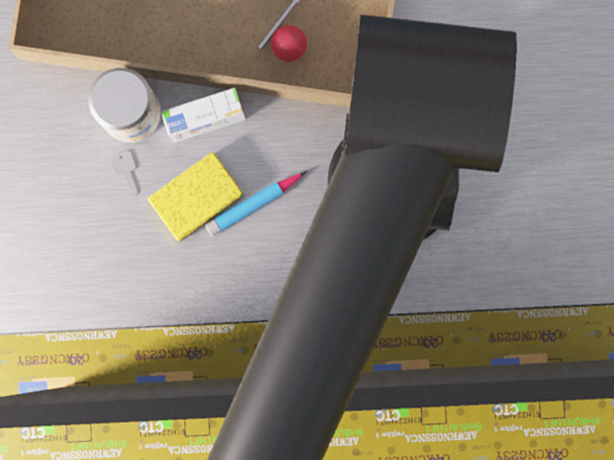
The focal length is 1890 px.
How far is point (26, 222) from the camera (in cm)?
207.5
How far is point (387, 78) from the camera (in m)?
1.38
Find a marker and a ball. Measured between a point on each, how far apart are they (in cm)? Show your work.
Marker: pixel (250, 204), depth ~ 206.0 cm
Ball: pixel (289, 43), depth ~ 204.4 cm
Offset across the image ~ 17.9 cm
Depth offset = 206.0 - 204.4 = 1.6 cm
Straight-line distance = sqrt(offset across the image**2 + depth offset**2) = sqrt(17.9**2 + 1.6**2) = 18.0 cm
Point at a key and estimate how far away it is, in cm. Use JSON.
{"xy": [125, 168], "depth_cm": 207.5}
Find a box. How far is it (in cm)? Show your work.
Pixel: (202, 115)
Edges: (166, 127), (239, 104)
Size in the image = sqrt((239 - 166)**2 + (127 - 104)**2) = 77 px
Physical size ~ 8.2 cm
Depth = focal length * physical size / size in the image = 1890 * 8.2 / 77 = 201.3 cm
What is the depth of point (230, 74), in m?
2.08
